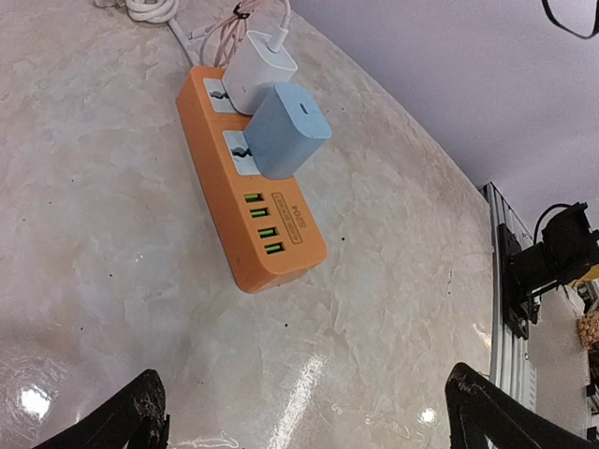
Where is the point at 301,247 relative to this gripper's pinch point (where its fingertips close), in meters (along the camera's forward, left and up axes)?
(0.093, 0.001, 0.038)

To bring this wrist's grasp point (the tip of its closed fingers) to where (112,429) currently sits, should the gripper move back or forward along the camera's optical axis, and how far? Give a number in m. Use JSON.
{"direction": "back", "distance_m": 0.032}

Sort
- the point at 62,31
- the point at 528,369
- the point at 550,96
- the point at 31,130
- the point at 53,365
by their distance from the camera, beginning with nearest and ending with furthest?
the point at 53,365
the point at 31,130
the point at 62,31
the point at 528,369
the point at 550,96

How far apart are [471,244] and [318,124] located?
0.312 metres

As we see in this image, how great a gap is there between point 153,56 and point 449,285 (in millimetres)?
354

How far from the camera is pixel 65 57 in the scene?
182mm

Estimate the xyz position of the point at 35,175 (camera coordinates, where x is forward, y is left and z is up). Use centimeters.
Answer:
(14.2, 14.8, 2.8)

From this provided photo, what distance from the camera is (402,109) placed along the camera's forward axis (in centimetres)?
46.6

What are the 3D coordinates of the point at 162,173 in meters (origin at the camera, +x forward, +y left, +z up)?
(0.192, 0.086, 0.032)

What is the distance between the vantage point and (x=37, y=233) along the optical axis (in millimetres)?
132

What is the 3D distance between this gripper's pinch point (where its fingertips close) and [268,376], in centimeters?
8.6

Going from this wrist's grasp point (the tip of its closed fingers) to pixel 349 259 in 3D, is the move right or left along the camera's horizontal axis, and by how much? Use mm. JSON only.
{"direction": "right", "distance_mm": 36}

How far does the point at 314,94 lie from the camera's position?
0.338 m

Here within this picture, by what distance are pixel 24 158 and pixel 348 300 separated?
231 millimetres

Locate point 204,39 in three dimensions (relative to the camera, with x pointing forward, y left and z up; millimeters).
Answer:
(272, 91, 176)

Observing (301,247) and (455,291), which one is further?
(455,291)

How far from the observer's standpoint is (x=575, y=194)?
50.5cm

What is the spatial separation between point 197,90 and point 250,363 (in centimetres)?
17.2

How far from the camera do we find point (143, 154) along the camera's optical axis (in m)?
0.190

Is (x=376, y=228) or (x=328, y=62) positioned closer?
(x=376, y=228)

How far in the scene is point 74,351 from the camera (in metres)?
0.121

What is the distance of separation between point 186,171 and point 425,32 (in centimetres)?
45.5

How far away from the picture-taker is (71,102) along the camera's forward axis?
0.173 metres

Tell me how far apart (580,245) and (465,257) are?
16.9 cm

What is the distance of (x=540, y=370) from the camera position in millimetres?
373

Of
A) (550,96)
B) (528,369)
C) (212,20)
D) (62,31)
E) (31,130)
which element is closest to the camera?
(31,130)
